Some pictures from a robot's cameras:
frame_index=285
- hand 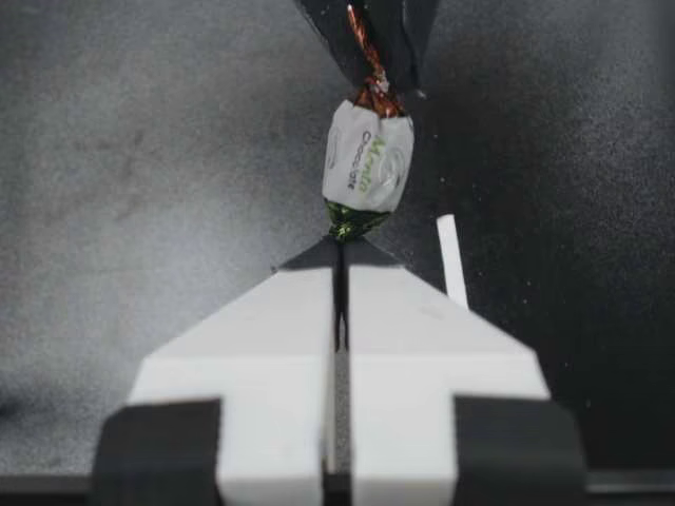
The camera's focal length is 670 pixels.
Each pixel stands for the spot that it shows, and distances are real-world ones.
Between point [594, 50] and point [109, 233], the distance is 29.6 centimeters.
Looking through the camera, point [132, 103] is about 42.3 centimeters away.
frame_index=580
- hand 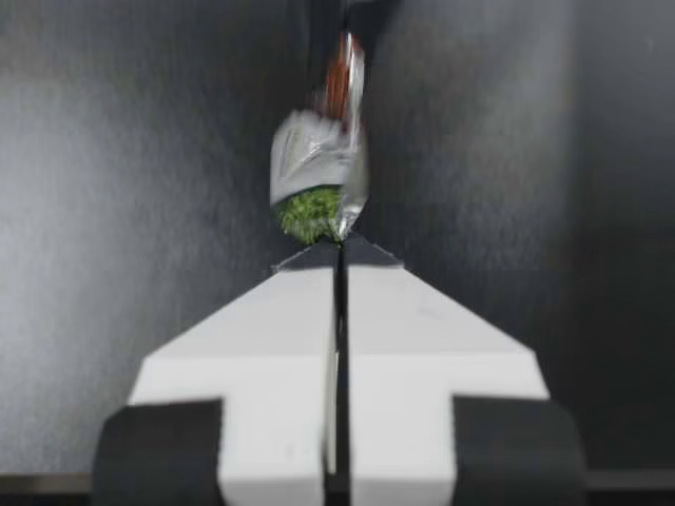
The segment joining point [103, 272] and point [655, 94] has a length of 31.3 centimeters.
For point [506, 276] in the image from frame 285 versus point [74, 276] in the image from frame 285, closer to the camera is point [506, 276] in the image from frame 285.
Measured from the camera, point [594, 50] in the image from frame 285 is 36.0 centimeters away.
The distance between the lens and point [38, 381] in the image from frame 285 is 39.7 centimeters.
